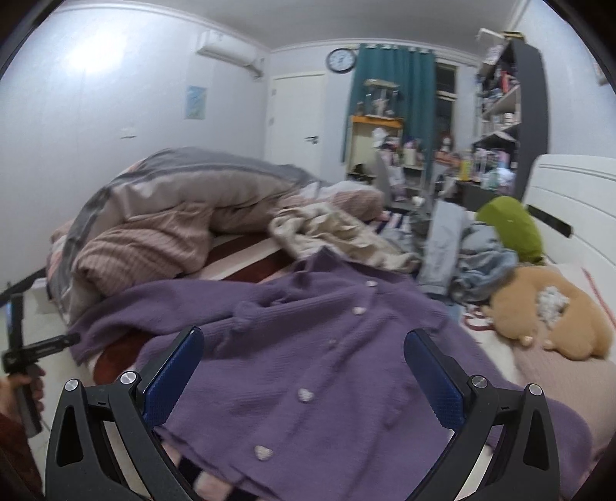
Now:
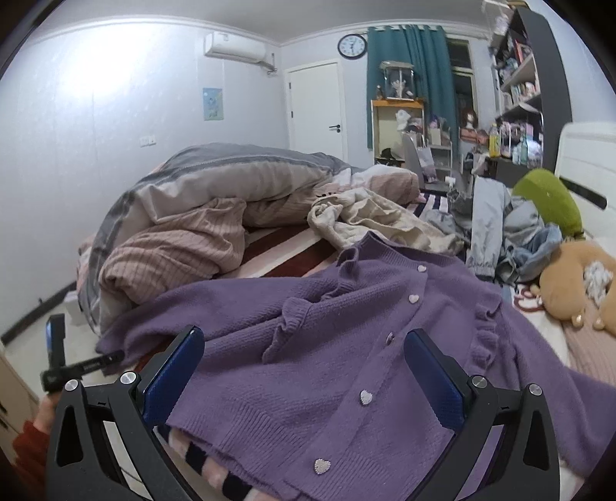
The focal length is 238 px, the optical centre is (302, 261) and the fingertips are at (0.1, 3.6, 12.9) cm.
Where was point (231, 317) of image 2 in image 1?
[190, 314]
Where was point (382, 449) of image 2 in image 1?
[318, 442]
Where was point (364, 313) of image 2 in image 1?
[310, 320]
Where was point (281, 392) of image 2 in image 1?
[229, 385]
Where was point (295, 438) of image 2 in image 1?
[240, 426]
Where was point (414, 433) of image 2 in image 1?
[350, 430]
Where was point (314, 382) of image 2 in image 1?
[260, 378]
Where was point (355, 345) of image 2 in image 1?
[299, 348]
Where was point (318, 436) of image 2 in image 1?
[260, 426]
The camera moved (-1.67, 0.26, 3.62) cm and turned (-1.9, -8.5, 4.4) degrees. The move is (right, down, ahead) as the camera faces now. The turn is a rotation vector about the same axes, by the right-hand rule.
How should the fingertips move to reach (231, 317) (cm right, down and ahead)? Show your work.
Match in image 1: (190, 314)
Lens distortion: too large to triangulate
Estimated depth ≈ 36.1 cm
Right of the camera ≈ -11.2 cm
Down from the camera ≈ 9.0 cm
Offset = (right, down, depth) - fingertips = (-11.2, 9.0, 36.1) - (0.1, 3.6, 12.9) = (-11.3, 5.4, 23.2) cm
Would closing now pinch that exact spot? no
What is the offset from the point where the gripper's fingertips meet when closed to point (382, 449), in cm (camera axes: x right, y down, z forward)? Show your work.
Match in image 1: (318, 442)
Lens distortion: too large to triangulate
Estimated depth ≈ 17.9 cm
Right of the camera ≈ 8.4 cm
Down from the camera ≈ 19.7 cm
Offset = (right, down, depth) - fingertips = (8.4, 19.7, 17.9) - (0.1, 3.6, 12.9) = (8.3, 16.1, 5.0) cm
Would closing now pinch that exact spot? no
